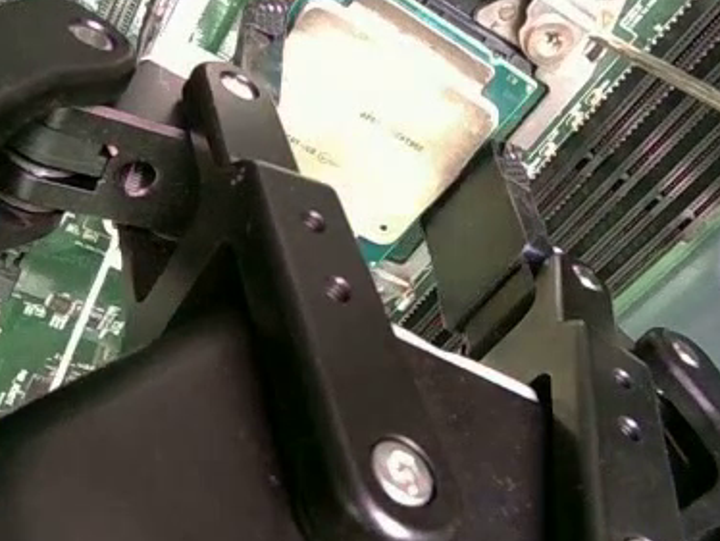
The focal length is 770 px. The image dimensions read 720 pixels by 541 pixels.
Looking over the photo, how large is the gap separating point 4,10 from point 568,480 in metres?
0.090

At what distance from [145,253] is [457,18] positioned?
0.238ft

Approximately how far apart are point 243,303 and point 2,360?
13.8 cm

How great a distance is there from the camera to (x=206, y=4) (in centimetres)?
13.9

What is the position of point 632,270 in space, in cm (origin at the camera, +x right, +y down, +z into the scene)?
(6.4, 0.0, 18.3)

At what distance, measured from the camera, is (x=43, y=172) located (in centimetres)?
10.2

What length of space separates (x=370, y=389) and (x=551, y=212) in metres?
0.110

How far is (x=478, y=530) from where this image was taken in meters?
0.076

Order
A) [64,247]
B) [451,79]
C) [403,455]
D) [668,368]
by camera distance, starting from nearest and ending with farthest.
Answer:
[403,455]
[668,368]
[451,79]
[64,247]

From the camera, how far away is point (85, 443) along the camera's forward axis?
0.198 ft

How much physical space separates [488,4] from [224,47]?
0.162 ft

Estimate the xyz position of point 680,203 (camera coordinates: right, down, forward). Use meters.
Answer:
(0.070, -0.015, 0.172)

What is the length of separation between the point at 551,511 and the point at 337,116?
8.9 centimetres

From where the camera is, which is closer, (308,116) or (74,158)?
(74,158)

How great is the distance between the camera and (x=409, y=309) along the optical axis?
0.188 meters

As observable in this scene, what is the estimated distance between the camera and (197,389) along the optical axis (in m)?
0.071

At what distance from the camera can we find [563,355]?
0.348 ft

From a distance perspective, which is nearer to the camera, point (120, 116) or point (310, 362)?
point (310, 362)

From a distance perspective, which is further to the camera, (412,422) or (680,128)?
(680,128)

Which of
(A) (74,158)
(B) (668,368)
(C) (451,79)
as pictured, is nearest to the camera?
(A) (74,158)

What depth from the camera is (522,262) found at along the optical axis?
135mm

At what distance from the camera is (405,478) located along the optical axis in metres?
0.067

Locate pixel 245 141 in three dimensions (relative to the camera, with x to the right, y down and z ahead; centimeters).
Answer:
(-1.6, -1.8, 10.4)
